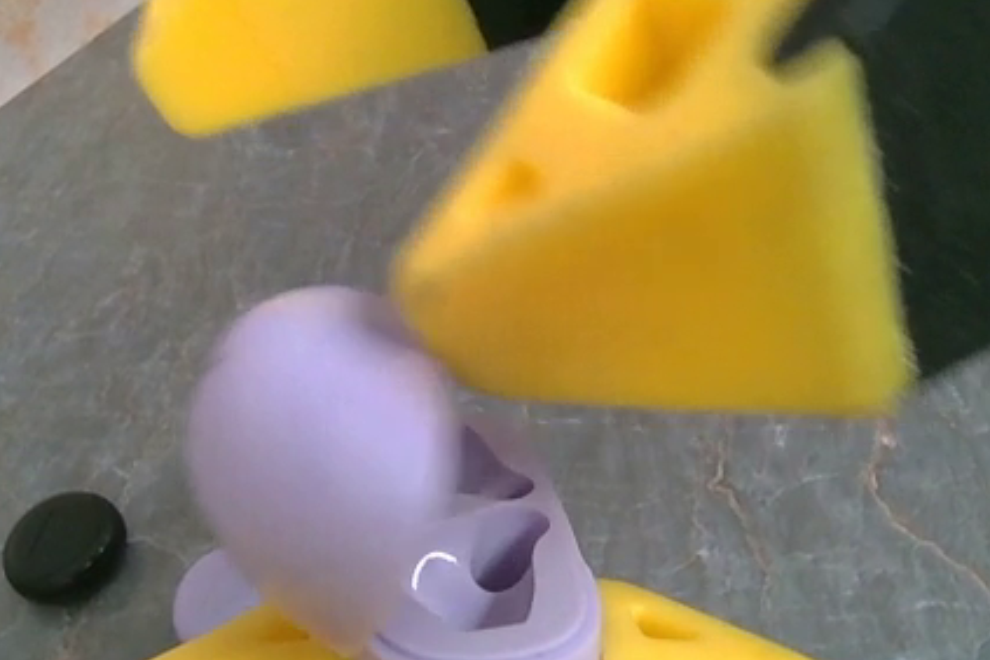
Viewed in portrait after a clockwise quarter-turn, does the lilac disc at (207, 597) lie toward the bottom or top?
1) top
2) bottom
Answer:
1
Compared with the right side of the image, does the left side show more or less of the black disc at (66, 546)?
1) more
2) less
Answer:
1
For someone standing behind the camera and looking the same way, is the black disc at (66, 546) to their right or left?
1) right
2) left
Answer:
2
